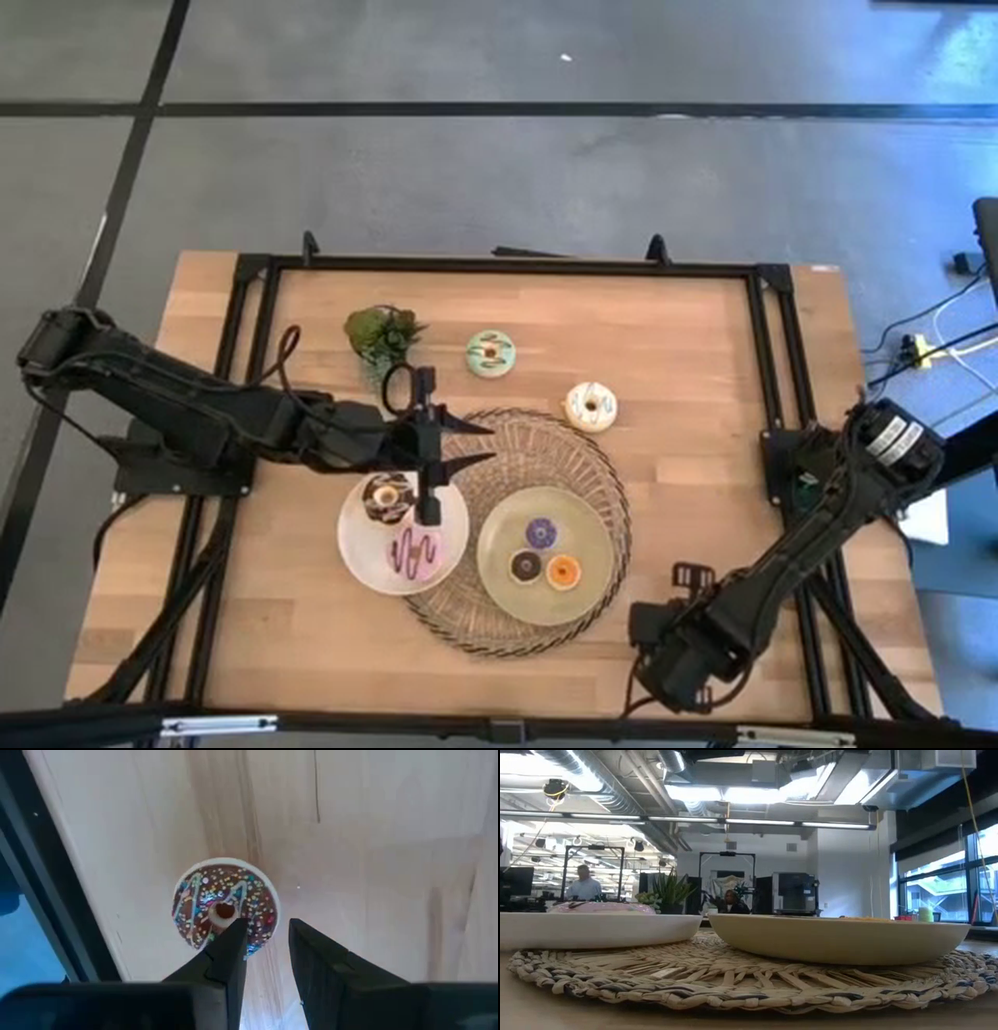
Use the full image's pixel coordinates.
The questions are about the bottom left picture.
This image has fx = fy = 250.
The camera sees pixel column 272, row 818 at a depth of 4.5 inches.
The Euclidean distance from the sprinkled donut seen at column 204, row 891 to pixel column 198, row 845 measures 1.1 inches.
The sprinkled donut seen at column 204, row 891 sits 4.0 inches from the camera.
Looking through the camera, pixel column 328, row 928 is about 5.4 inches away.
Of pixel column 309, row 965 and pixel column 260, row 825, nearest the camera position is pixel column 309, row 965.
